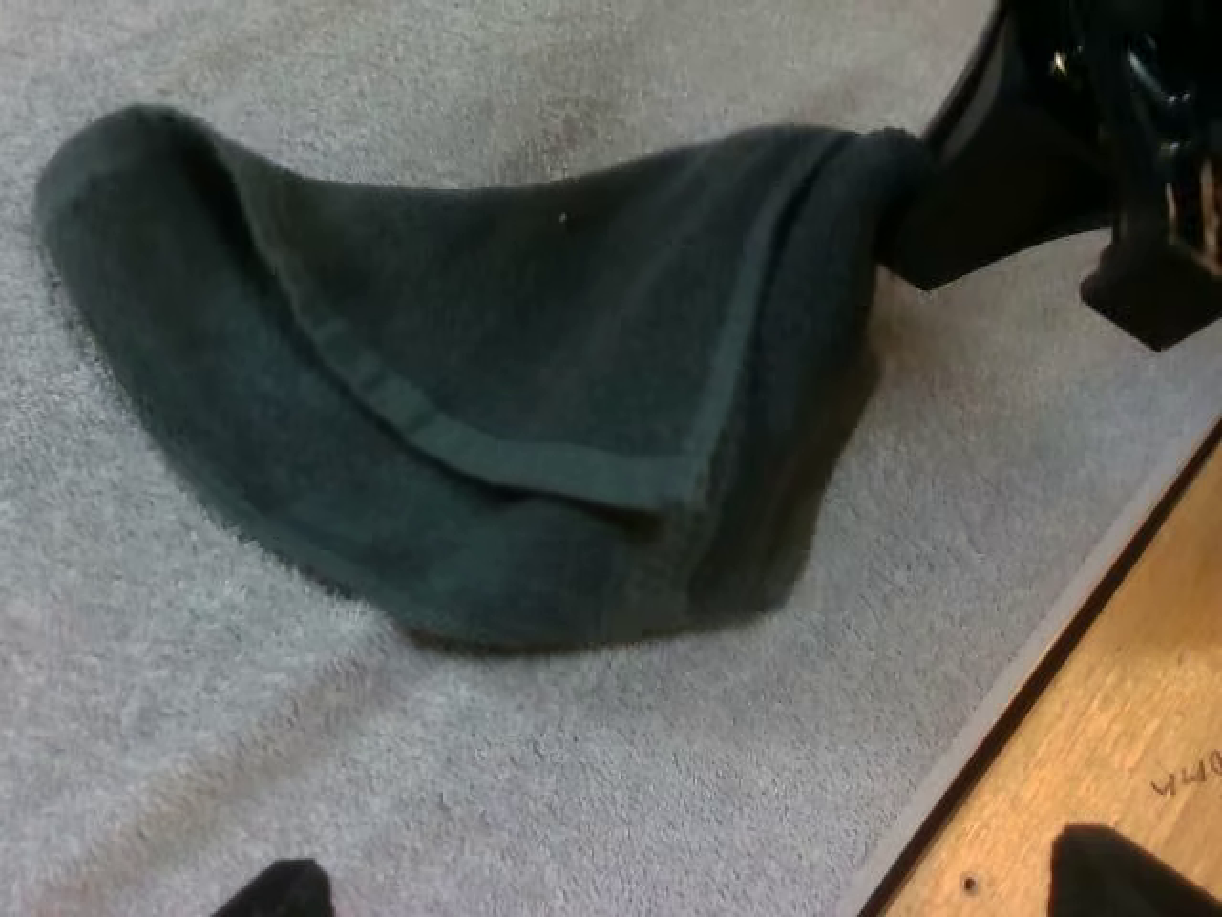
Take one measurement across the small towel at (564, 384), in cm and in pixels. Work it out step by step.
Physical size ≈ 23.2 cm
Edges: (114, 371), (868, 393)
Size in the image = √((868 − 114)² + (393 − 371)²) = 754 px
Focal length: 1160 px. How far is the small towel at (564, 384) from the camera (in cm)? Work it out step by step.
Distance from the camera = focal length × physical size / size in the image = 1160 × 23.2 / 754 = 35.7 cm
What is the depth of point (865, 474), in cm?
38.0
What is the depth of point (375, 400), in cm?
32.1
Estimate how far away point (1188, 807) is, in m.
0.368
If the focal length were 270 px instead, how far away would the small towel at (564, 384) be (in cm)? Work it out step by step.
Distance from the camera = focal length × physical size / size in the image = 270 × 23.2 / 754 = 8.3 cm
